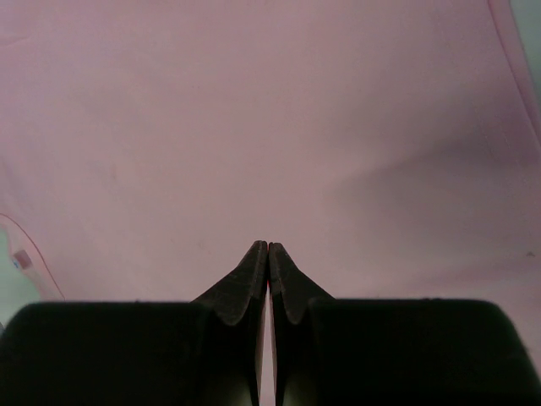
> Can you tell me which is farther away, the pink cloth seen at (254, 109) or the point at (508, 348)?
The pink cloth seen at (254, 109) is further away.
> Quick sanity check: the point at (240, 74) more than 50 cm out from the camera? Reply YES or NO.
NO.
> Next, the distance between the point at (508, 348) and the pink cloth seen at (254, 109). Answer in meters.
Best guess: 0.195 m.
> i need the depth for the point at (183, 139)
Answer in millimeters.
244 mm.
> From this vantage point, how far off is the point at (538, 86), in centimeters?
Somewhere near 14.3 cm.
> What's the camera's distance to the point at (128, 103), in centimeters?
That's 25.7 cm.
